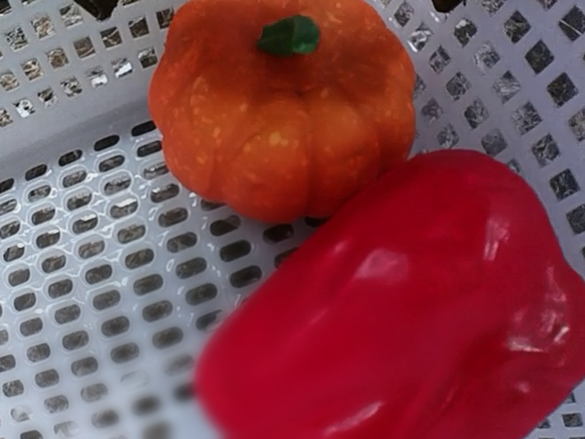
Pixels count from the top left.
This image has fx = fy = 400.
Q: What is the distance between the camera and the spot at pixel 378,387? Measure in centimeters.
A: 7.0 centimetres from the camera.
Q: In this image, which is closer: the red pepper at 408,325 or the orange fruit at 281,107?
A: The red pepper is the nearer one.
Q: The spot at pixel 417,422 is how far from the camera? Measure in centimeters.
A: It's roughly 6.9 centimetres from the lens.
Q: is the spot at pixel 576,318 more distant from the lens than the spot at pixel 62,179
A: no
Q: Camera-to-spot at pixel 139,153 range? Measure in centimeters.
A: 13.9 centimetres from the camera.
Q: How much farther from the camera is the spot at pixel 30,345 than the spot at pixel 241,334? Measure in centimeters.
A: By about 3.3 centimetres.
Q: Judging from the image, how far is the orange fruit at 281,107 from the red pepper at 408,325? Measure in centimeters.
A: approx 5.6 centimetres
